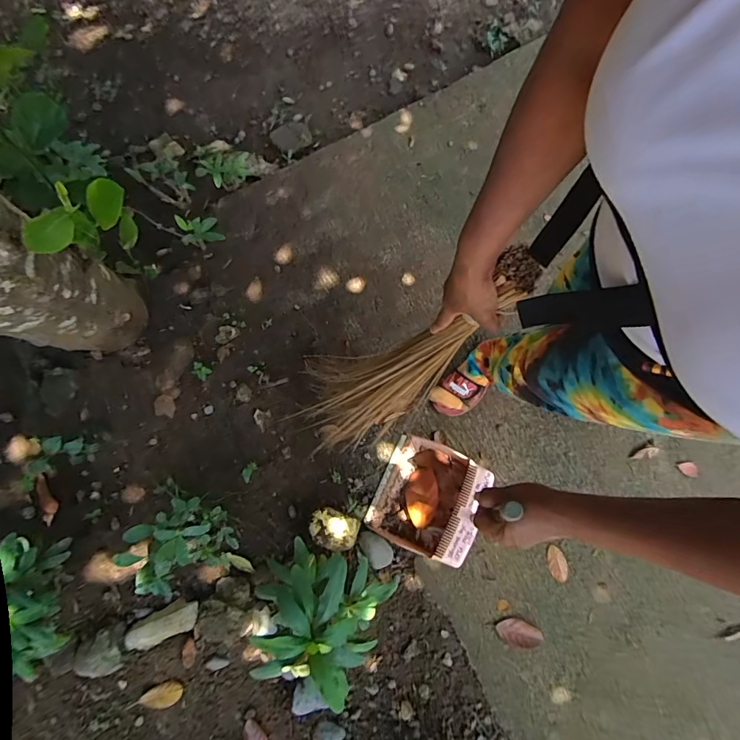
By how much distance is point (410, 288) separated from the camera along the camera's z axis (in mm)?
1315

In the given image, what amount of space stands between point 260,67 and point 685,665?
2.356m

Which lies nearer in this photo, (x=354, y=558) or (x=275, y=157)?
(x=354, y=558)

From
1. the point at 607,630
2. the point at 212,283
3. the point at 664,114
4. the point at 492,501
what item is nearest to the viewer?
the point at 664,114

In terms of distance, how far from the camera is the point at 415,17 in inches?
67.11

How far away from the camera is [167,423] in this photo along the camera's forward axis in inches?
46.71

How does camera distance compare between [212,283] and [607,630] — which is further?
[212,283]

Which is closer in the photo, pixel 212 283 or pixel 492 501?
pixel 492 501

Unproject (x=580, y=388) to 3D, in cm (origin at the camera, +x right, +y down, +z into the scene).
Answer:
(30.4, 2.7, 61.4)

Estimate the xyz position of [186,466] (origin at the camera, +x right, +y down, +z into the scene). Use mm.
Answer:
(-500, 262, 1155)

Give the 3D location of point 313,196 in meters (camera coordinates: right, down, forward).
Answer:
(-0.189, -0.578, 1.415)

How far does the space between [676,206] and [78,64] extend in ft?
7.703

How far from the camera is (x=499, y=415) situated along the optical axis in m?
1.210

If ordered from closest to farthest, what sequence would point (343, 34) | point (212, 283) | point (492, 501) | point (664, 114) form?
1. point (664, 114)
2. point (492, 501)
3. point (212, 283)
4. point (343, 34)

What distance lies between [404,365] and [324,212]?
0.866 metres

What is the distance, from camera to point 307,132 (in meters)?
1.572

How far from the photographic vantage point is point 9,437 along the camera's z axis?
4.132 feet

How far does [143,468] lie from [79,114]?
1478mm

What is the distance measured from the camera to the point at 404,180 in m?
1.421

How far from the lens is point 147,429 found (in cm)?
117.3

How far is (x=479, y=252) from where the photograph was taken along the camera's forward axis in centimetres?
46.0

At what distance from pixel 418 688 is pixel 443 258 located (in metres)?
1.171

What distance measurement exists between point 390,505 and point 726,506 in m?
0.848
